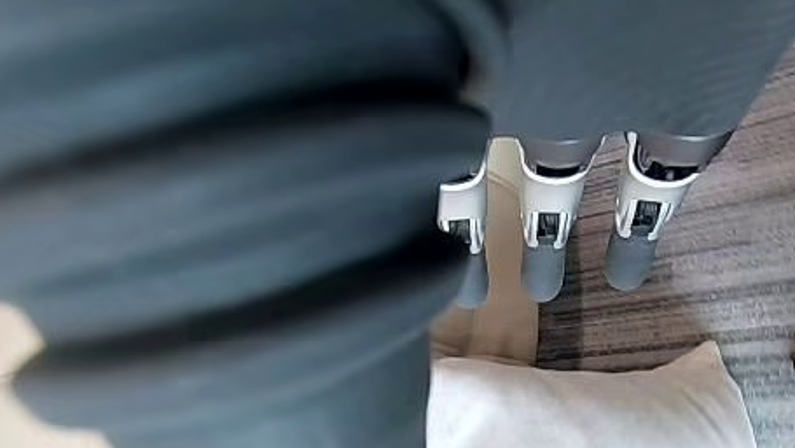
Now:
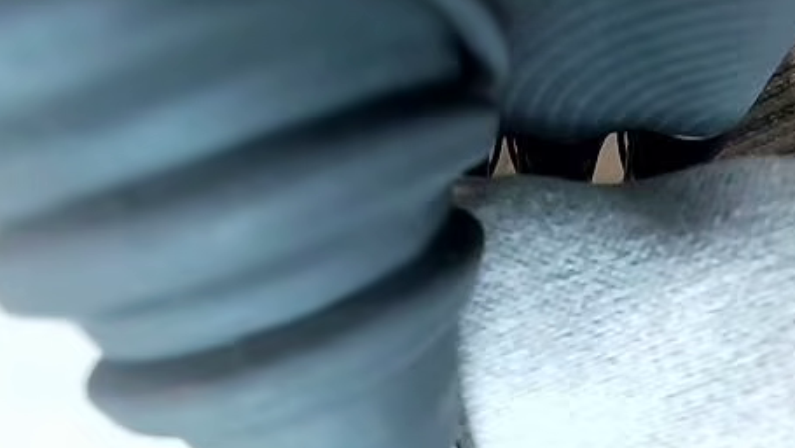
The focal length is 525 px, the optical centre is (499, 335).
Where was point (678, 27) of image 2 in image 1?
on the gripper
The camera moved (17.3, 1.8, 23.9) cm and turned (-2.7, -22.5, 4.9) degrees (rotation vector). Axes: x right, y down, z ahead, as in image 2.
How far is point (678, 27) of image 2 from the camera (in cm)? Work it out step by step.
Match in image 1: it moves with the camera, so can't triangulate
Depth ≈ 8.2 cm
